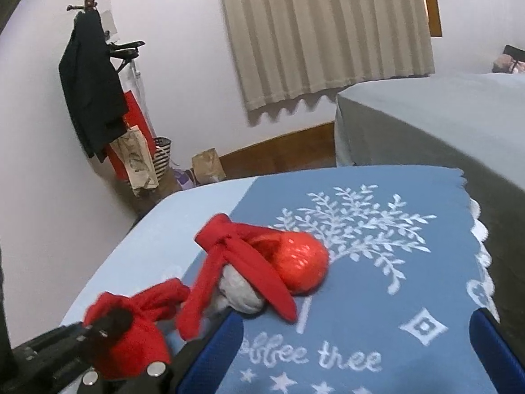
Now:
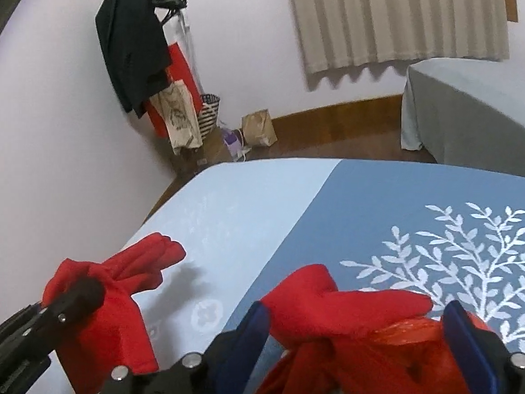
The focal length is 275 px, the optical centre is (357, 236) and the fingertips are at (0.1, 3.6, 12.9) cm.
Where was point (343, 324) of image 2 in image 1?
[232, 232]
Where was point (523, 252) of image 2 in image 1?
[366, 208]
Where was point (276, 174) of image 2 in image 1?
[213, 192]
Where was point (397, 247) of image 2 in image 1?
[284, 218]
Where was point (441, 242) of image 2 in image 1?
[311, 212]
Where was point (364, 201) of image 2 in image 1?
[268, 197]
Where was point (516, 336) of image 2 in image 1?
[349, 251]
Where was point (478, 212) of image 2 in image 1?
[340, 191]
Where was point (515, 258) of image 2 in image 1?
[359, 212]
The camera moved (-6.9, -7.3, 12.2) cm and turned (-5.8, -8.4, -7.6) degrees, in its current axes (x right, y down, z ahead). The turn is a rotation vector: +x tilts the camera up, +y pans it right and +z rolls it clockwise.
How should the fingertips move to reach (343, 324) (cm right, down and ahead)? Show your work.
Match in image 1: (232, 232)
Lens distortion: small
With the camera's turn undone = (232, 232) rotated by (5.8, 8.4, 7.6) degrees = (280, 192)
Parallax in y = 192 - 324 = -132 px
Pixels from centre = 192 - 236 = -44 px
Depth = (focal length * move down - pixels from centre * move ahead) / parallax = (275 * (-7.3) - (-44) * 12.2) / (-132) = (-2007.5 - (-536.8)) / (-132) = -1470.7 / (-132) = 11.1 cm
Right of the camera ≈ -0.6 cm
Down from the camera ≈ 3.7 cm
From the fingertips = (right, down, depth) - fingertips = (-0.6, 3.7, 11.1) - (0.1, 3.6, 12.9) = (-0.7, 0.1, -1.8) cm
Would closing now pinch that exact spot? yes
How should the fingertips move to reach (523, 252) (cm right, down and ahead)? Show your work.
Match in image 1: (366, 208)
Lens distortion: too large to triangulate
Estimated depth ≈ 18.9 cm
Right of the camera ≈ 13.1 cm
Down from the camera ≈ 1.3 cm
From the fingertips = (right, down, depth) - fingertips = (13.1, 1.3, 18.9) - (0.1, 3.6, 12.9) = (13.0, -2.3, 6.0) cm
Would closing now pinch that exact spot? no
